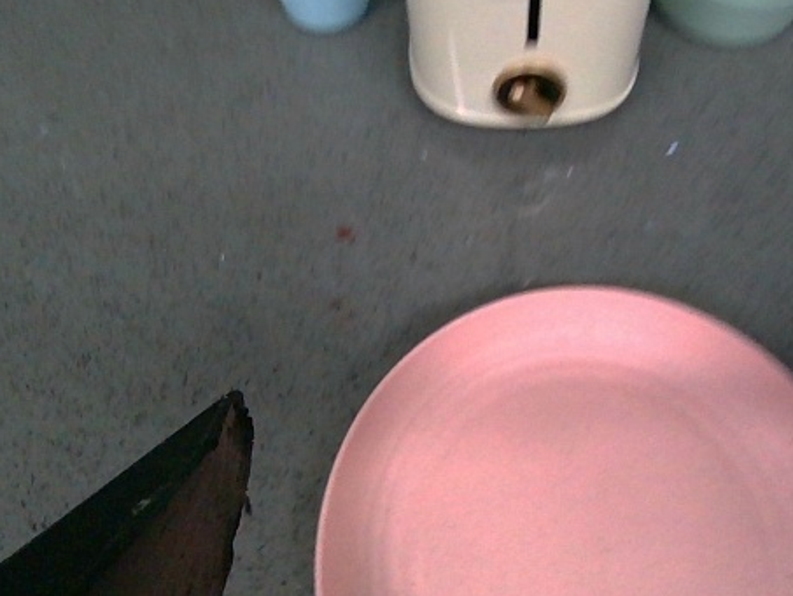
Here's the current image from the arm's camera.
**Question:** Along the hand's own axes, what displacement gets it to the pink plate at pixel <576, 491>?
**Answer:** right 1.5 inches, then down 6.6 inches, then forward 5.6 inches

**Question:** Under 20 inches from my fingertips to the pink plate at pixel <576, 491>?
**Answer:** yes

